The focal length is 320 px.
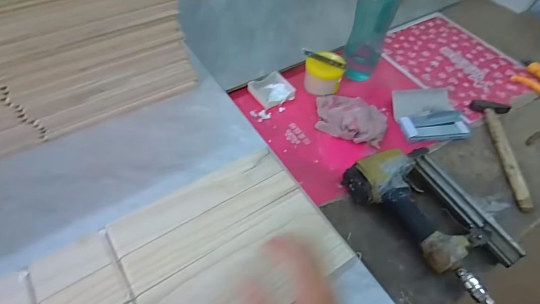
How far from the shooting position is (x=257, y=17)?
2.610 feet

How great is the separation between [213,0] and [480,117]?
67.9 centimetres

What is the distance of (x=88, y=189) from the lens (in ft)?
1.614

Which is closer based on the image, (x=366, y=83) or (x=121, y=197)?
(x=121, y=197)

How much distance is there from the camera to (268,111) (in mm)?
650

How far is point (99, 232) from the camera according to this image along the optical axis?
1.482 feet

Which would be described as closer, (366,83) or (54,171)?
(54,171)

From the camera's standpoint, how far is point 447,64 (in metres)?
0.772

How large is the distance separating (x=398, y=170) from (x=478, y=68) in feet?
1.496

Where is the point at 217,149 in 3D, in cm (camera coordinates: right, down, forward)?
(-9.0, -0.5, 55.1)

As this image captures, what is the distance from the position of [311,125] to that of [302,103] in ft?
0.192

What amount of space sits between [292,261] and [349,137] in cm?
33.7

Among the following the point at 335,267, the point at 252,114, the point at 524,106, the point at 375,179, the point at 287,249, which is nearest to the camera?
the point at 287,249

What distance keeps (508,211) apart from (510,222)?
0.021 meters

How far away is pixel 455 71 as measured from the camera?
0.754m

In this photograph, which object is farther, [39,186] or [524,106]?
[524,106]

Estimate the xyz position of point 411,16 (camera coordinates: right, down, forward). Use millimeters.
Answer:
(380, -362, 865)

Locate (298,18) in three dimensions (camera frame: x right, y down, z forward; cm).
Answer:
(7.2, -33.5, 80.9)

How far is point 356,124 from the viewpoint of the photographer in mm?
605

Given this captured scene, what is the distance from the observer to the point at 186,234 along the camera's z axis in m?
0.456

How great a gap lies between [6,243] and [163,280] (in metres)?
0.217

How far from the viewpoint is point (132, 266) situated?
43.1 centimetres

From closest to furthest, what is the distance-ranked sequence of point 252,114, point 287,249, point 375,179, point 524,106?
point 287,249 < point 375,179 < point 252,114 < point 524,106
